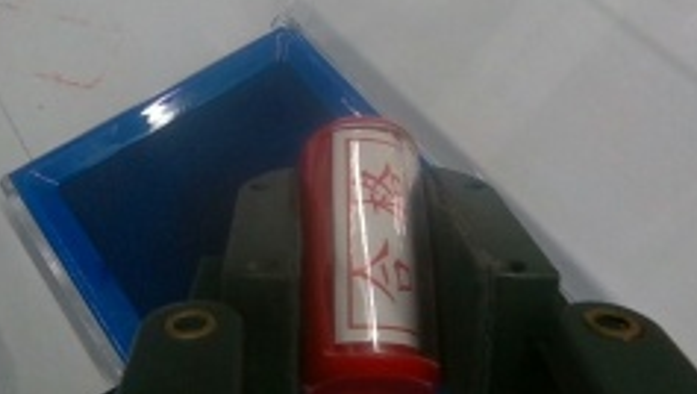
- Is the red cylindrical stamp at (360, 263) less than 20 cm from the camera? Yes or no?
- yes
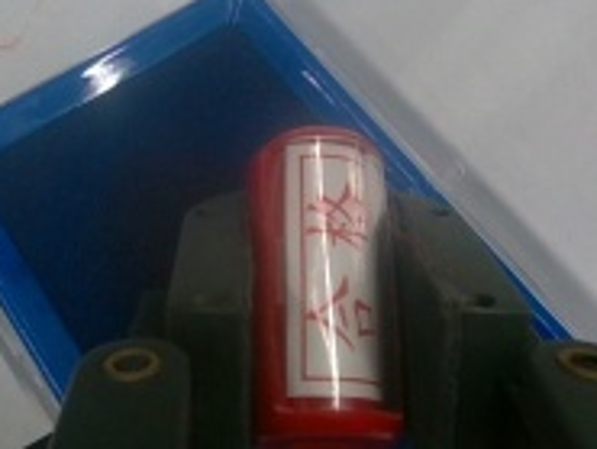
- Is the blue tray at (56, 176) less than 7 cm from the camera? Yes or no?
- no
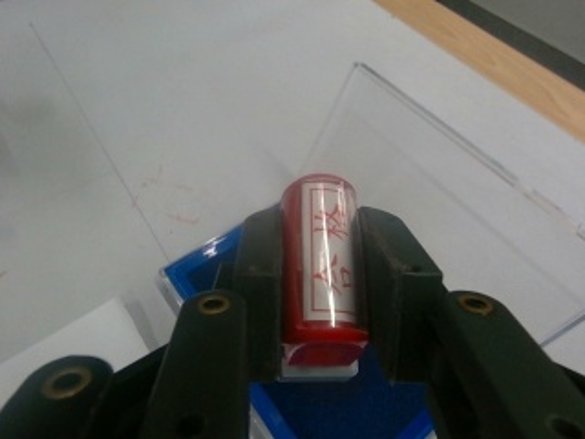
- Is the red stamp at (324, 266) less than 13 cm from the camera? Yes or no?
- yes
